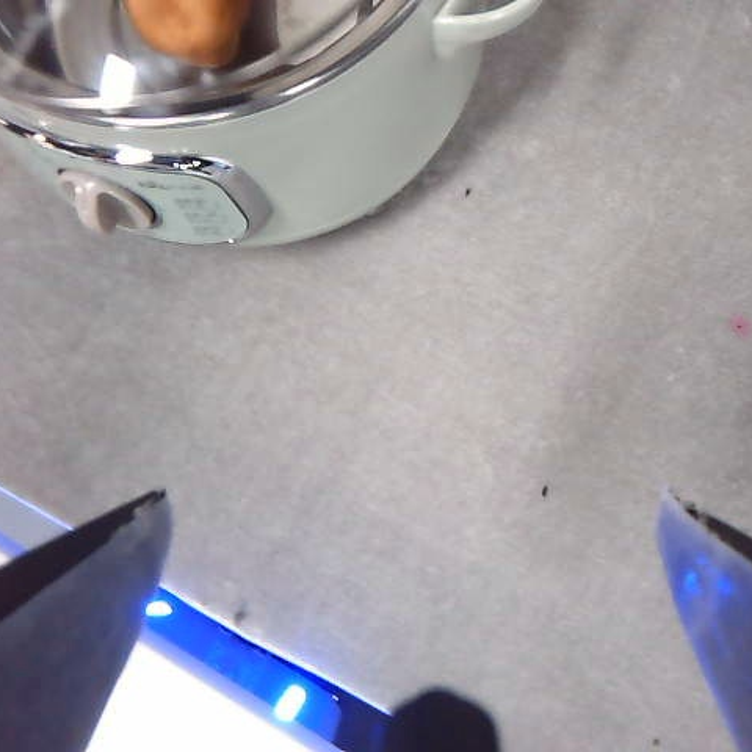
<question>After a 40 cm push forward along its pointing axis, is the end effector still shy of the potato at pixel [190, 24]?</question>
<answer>no</answer>
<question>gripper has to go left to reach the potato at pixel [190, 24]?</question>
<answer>yes</answer>
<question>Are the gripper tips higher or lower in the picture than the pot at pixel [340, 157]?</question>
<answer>lower</answer>
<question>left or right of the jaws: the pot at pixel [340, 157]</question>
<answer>left</answer>
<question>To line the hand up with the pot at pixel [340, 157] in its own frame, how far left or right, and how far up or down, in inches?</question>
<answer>left by 1.5 in, then up by 1.9 in</answer>
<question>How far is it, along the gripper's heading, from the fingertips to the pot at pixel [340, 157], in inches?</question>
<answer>roughly 7.9 in</answer>
